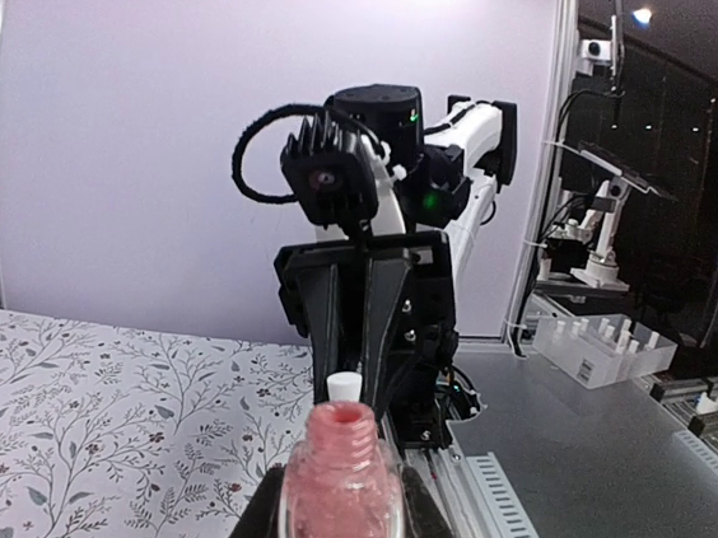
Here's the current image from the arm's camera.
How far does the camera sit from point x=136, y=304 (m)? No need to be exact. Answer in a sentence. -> The camera is 0.69 meters from point x=136, y=304.
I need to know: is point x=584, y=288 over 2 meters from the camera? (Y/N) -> N
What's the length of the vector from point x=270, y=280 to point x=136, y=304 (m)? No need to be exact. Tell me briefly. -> Roughly 0.25 meters.
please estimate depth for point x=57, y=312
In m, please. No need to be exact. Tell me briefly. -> Around 0.68 meters.
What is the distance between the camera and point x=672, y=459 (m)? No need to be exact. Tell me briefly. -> About 0.46 meters from the camera.
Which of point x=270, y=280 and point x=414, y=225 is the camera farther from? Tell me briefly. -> Point x=270, y=280, I'd say.
